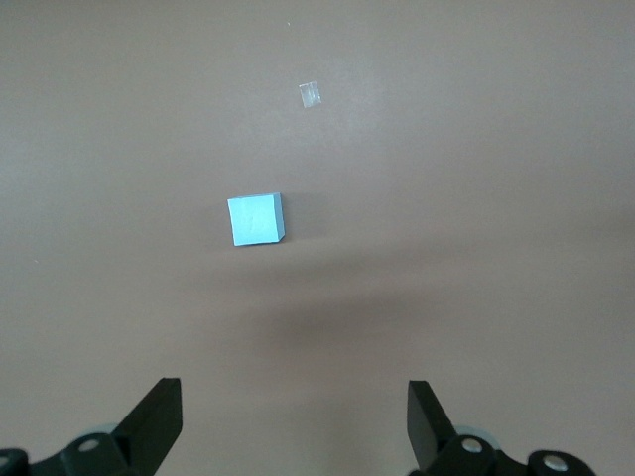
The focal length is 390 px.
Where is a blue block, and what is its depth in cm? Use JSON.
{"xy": [254, 213], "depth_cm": 49.8}
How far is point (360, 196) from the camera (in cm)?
53.9
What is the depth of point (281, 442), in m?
0.623
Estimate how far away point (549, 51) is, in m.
0.492
